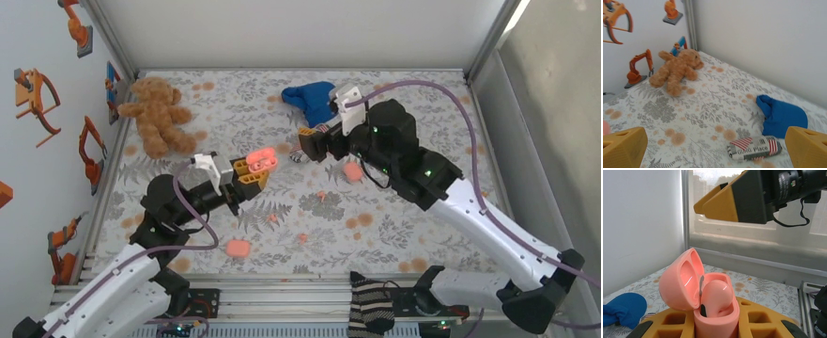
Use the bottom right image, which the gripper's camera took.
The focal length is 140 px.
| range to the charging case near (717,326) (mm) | 55 |
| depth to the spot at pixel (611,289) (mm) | 608 |
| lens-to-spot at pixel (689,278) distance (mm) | 71 |
